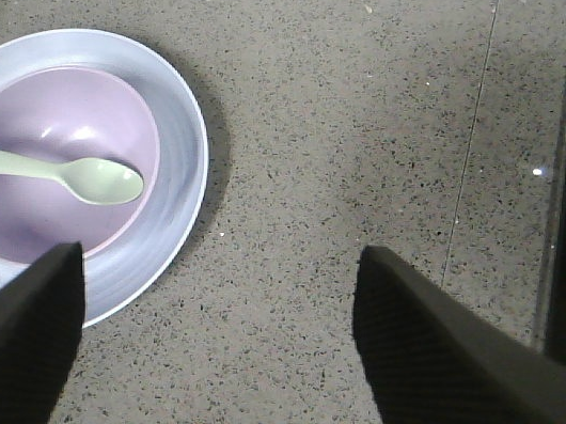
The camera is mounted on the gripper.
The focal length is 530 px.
Operator: To drag the mint-green spoon seen at (99, 181) toward the middle of the image, which side of it do you hold, right or left?
Robot: right
Operator: To push the mint-green spoon seen at (99, 181) aside, should the gripper travel along the left or right part of the frame?
Robot: left
